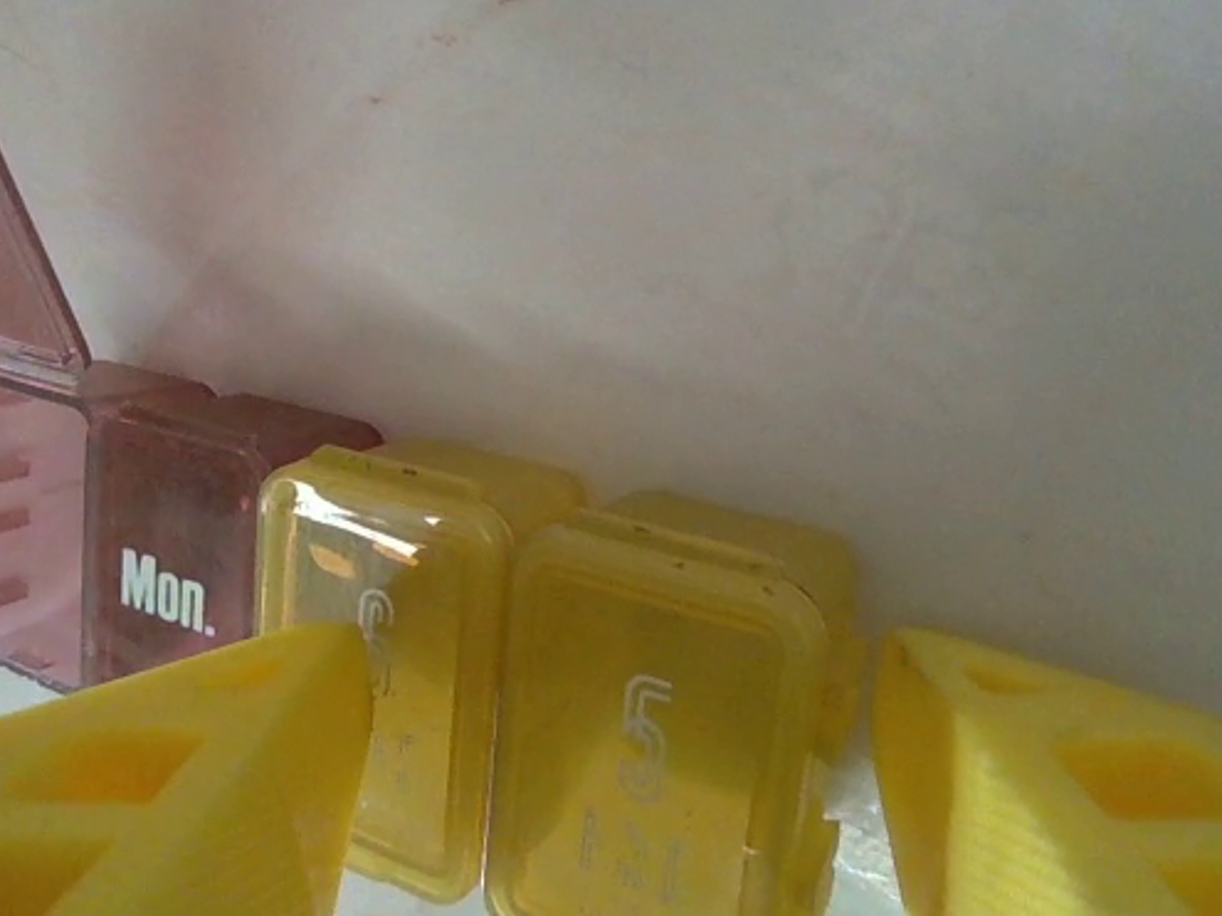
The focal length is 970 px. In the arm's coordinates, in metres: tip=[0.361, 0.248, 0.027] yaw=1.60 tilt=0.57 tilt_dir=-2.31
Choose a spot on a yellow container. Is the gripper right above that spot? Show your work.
Yellow container: pixel (386, 539)
Spot straight below the gripper: (623, 670)
Error right in the picture ≈ -0.019 m
Error up in the picture ≈ 0.015 m
Picture right, in the arm's axes = (cos(yaw), sin(yaw)) = (cos(1.60), sin(1.60)) = (-0.029, 1.000)
Picture up, in the arm's axes = (-sin(yaw), cos(yaw)) = (-1.000, -0.029)
Move = error right · picture right + error up · picture up = -0.019 · (-0.029, 1.000) + 0.015 · (-1.000, -0.029) = (-0.014, -0.019) m
New position = tip + move = (0.361, 0.248) + (-0.014, -0.019) = (0.347, 0.229) m
Length of the move = √((-0.014)² + (-0.019)²) = 0.024 m
Lined up (within 0.02 m)? 0.024 ≥ 0.02, so no
